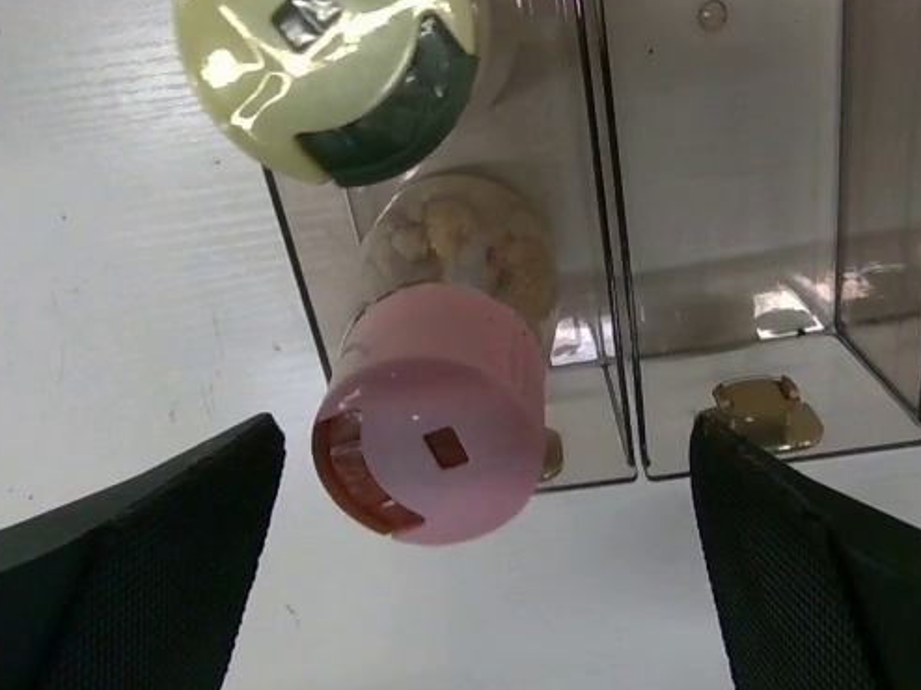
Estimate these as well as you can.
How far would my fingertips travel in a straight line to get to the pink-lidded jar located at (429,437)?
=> 1.2 centimetres
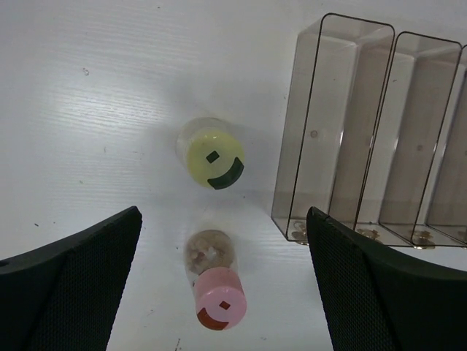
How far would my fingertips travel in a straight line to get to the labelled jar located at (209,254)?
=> 21.3 centimetres
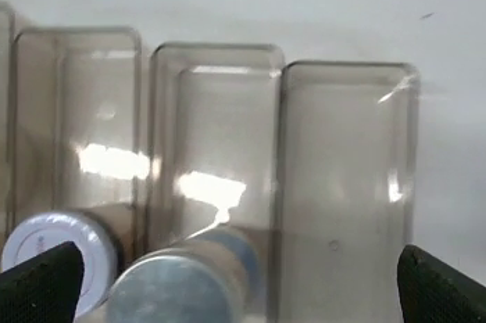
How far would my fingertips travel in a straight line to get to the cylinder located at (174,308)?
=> 9.7 centimetres
